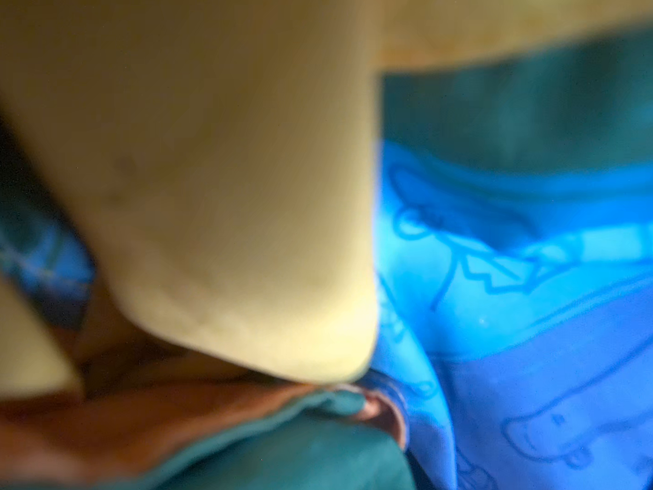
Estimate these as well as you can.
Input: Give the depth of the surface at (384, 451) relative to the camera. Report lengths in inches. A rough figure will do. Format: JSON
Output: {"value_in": 3}
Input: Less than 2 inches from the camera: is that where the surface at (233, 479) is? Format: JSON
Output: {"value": false}
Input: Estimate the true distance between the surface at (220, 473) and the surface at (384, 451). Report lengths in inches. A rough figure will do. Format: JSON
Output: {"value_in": 2}
